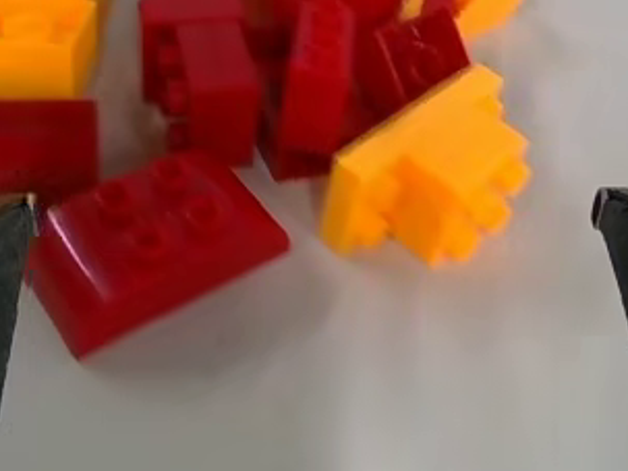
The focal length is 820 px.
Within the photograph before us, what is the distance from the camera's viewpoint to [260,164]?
0.233 m

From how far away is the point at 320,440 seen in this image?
0.608ft

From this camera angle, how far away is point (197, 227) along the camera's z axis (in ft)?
0.635

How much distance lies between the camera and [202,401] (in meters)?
0.187

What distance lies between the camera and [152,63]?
9.13 inches

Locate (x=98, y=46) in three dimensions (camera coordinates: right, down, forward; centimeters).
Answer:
(-6.4, -5.6, 23.8)

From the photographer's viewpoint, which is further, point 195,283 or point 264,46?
point 264,46

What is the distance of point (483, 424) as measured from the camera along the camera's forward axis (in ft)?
0.635

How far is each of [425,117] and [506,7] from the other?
10.1 centimetres

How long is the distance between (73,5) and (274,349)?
0.108 metres

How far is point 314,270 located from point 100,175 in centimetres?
6.4

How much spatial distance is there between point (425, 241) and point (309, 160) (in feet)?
0.131

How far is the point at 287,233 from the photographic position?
220mm

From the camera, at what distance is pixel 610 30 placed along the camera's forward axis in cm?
30.6

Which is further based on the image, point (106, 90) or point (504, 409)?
point (106, 90)

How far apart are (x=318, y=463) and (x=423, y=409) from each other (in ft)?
0.094

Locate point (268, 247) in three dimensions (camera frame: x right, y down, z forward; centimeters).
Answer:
(-1.2, 0.3, 20.6)

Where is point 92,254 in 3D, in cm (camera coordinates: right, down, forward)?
(-5.1, 0.4, 18.6)

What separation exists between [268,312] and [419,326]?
3.8 centimetres

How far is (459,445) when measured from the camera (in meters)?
0.189

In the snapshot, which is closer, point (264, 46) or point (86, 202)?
point (86, 202)
